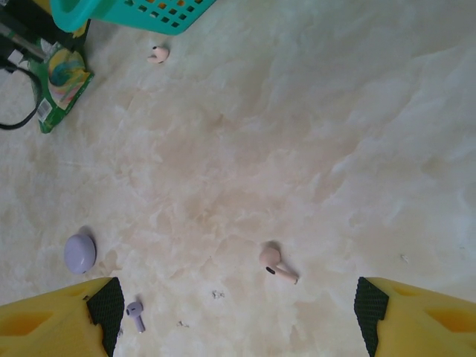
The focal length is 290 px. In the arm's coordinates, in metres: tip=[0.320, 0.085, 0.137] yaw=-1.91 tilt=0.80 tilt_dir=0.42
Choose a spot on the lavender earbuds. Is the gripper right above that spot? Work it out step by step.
Lavender earbuds: pixel (134, 314)
Where the gripper would land: (348, 248)
Error right in the image ≈ -0.212 m
Error up in the image ≈ -0.080 m
Image right, in the arm's axes = (cos(yaw), sin(yaw)) = (cos(-1.91), sin(-1.91)) = (-0.333, -0.943)
Image up, in the arm's axes = (-sin(yaw), cos(yaw)) = (0.943, -0.333)
Move = error right * image right + error up * image up = -0.212 * (-0.333, -0.943) + (-0.080) * (0.943, -0.333) = (-0.005, 0.227) m
Goal = tip + move = (0.320, 0.085) + (-0.005, 0.227) = (0.315, 0.312) m
Distance to move = sqrt((-0.005)^2 + 0.227^2) = 0.227 m
Lined up (within 0.02 m)? 0.227 >= 0.02, so no
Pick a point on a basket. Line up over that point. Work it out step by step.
Basket: pixel (141, 11)
Where the gripper would land: (348, 248)
Error right in the image ≈ -0.146 m
Error up in the image ≈ 0.197 m
Image right, in the arm's axes = (cos(yaw), sin(yaw)) = (cos(-1.91), sin(-1.91)) = (-0.333, -0.943)
Image up, in the arm's axes = (-sin(yaw), cos(yaw)) = (0.943, -0.333)
Move = error right * image right + error up * image up = -0.146 * (-0.333, -0.943) + 0.197 * (0.943, -0.333) = (0.234, 0.072) m
Goal = tip + move = (0.320, 0.085) + (0.234, 0.072) = (0.554, 0.157) m
Distance to move = sqrt(0.234^2 + 0.072^2) = 0.245 m
Lined up to begin with (within 0.02 m)? 0.245 >= 0.02, so no
